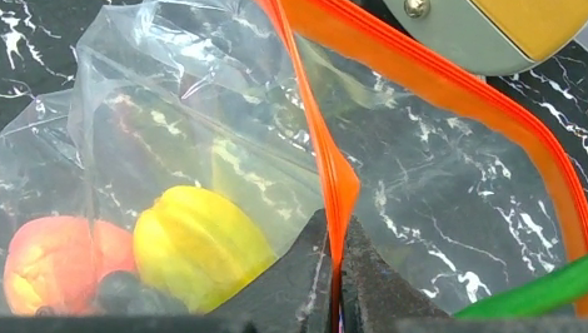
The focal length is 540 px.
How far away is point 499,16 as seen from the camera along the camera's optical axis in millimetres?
414

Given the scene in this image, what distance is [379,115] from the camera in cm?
48.7

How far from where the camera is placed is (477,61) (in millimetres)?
454

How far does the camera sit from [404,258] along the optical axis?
0.416 metres

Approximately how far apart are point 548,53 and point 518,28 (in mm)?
30

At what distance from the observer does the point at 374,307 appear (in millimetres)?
84

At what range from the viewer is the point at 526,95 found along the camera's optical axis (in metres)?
0.526

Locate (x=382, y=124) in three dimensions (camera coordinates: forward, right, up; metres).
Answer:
(0.482, 0.080, 0.038)

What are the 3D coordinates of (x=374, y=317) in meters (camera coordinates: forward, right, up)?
(0.080, 0.012, -0.022)

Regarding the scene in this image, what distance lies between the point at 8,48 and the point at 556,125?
48.8 cm

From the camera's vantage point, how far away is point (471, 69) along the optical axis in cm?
46.5

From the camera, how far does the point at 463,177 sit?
0.468 m

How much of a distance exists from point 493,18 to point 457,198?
15.2cm

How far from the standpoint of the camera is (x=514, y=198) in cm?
46.6

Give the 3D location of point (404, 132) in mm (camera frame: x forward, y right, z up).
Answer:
(483, 101, 31)

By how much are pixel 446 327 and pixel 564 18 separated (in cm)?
40.4
